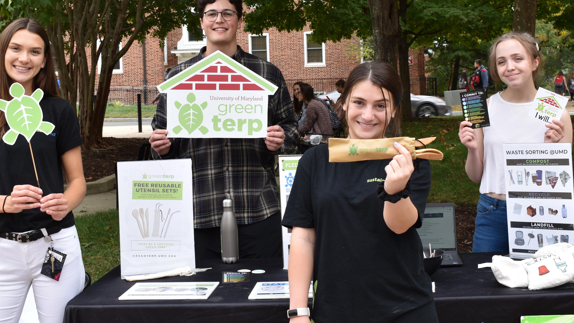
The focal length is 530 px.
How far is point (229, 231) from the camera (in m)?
2.74
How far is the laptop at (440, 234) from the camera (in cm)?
292.4
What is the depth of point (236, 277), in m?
2.60
